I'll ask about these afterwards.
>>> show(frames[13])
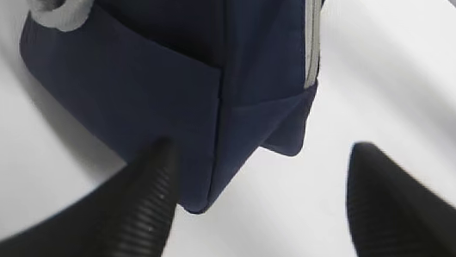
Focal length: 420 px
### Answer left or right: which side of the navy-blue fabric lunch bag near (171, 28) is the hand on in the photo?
Right.

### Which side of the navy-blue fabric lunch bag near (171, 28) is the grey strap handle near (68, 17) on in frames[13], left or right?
Left.

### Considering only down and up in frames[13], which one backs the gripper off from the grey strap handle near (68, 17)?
Down.

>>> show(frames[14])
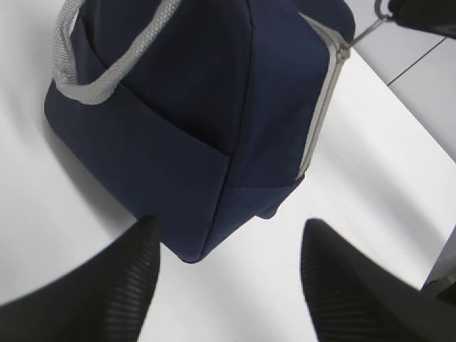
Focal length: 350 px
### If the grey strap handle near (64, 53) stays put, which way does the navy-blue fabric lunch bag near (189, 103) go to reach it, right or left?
Left.

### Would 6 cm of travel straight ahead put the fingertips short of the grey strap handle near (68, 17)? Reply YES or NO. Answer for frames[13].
YES.

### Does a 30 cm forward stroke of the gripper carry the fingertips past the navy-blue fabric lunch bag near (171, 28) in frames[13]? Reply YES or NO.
YES.

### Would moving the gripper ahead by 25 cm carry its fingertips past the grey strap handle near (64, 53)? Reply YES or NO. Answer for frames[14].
YES.

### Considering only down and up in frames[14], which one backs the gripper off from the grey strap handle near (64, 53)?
Down.

